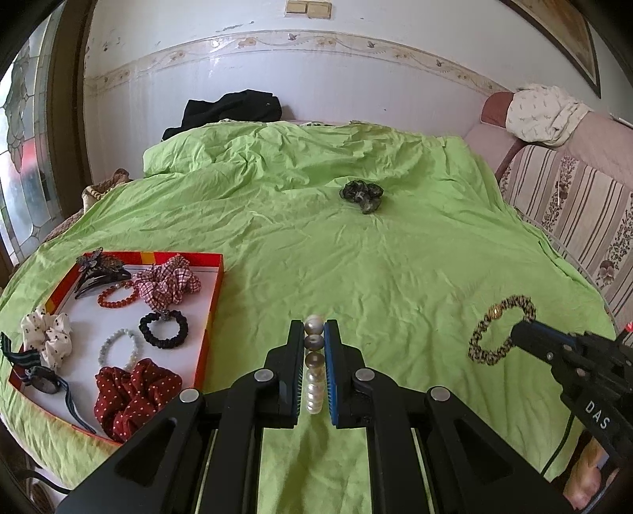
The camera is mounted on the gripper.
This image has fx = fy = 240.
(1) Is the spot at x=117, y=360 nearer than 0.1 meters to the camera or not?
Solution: no
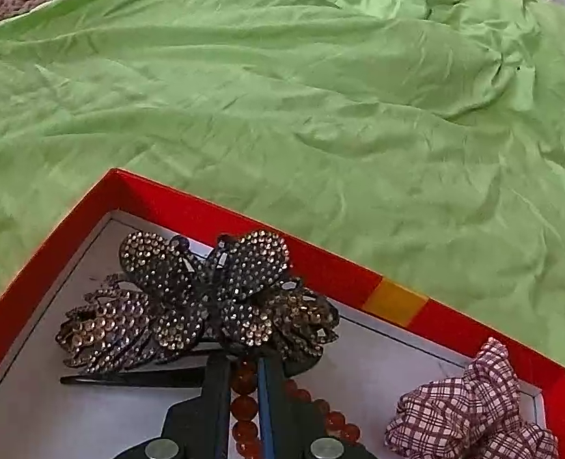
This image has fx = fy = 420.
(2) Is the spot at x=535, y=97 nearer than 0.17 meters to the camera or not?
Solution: no
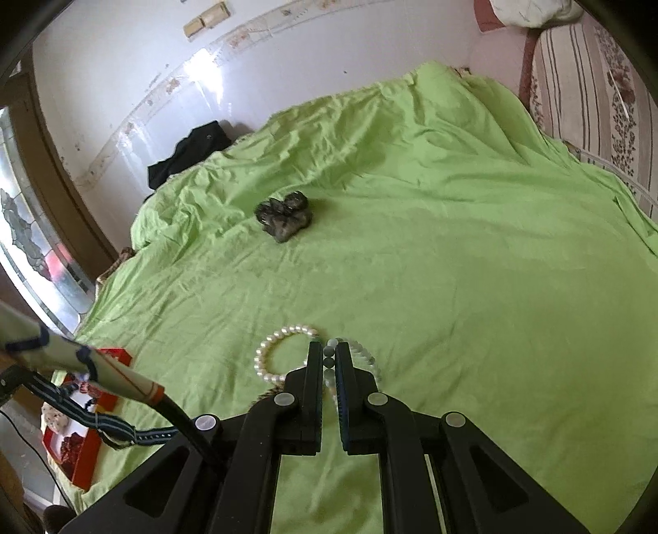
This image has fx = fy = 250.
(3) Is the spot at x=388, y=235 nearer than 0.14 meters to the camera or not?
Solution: no
